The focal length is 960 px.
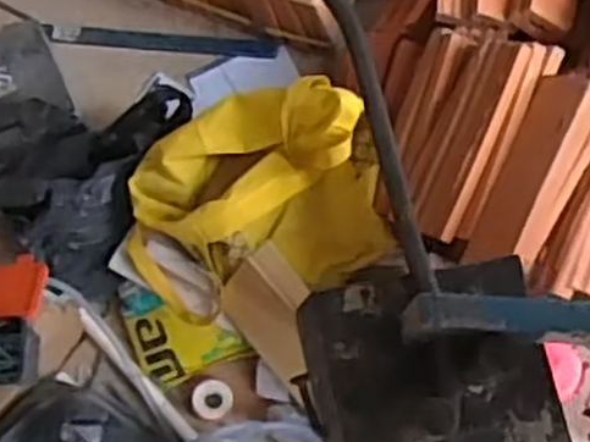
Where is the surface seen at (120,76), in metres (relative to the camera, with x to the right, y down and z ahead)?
(-0.259, -0.215, 1.421)

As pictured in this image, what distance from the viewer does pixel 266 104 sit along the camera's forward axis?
119.4cm

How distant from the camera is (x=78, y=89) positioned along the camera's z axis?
1.432 metres

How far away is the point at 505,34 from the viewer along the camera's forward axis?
3.693ft

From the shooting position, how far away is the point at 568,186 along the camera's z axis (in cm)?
104.5

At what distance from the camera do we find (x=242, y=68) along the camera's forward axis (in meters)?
1.404

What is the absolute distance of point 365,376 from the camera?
33.2cm

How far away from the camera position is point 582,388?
104.0cm

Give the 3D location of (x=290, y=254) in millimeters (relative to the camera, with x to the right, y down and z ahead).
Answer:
(-6, 44, 1259)

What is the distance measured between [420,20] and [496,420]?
982 mm

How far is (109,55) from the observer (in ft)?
4.634

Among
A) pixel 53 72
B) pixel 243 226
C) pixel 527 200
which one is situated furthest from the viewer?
pixel 53 72

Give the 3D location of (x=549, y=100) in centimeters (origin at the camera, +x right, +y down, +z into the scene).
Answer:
(27.8, -13.2, 103.7)

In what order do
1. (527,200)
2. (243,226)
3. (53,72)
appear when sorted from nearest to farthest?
(527,200) < (243,226) < (53,72)

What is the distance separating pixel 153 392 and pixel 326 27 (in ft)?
1.779

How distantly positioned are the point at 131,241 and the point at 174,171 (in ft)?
0.346

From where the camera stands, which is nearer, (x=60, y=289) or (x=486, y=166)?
(x=486, y=166)

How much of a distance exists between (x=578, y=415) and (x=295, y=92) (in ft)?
1.594

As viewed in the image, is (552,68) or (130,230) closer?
(552,68)

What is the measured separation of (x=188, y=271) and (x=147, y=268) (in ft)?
0.179

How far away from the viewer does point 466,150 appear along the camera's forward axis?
1071mm

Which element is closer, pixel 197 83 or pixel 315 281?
pixel 315 281

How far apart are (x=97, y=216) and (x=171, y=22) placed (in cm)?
33.6
